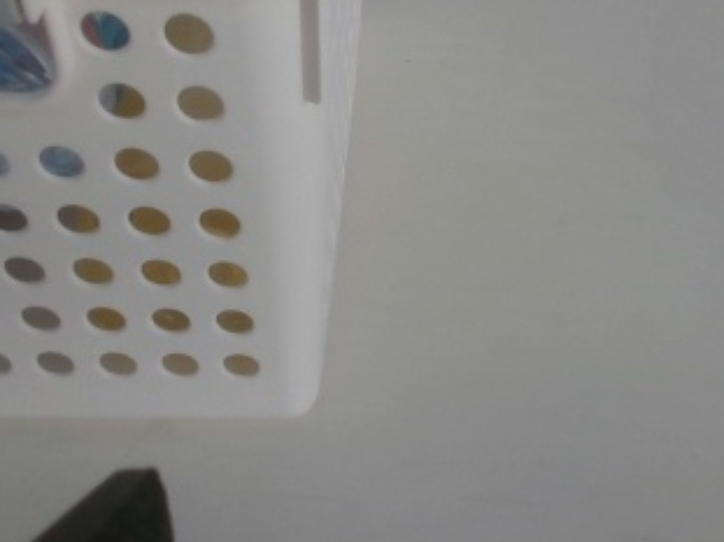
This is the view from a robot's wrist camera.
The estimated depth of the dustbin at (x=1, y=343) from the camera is 0.270 meters.
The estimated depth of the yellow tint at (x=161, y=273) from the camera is 0.255 meters.
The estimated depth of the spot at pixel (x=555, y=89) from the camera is 0.404 meters.
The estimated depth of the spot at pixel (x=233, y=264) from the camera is 0.255 meters.
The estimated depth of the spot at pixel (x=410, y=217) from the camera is 0.347 meters.
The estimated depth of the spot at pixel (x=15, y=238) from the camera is 0.242 meters.
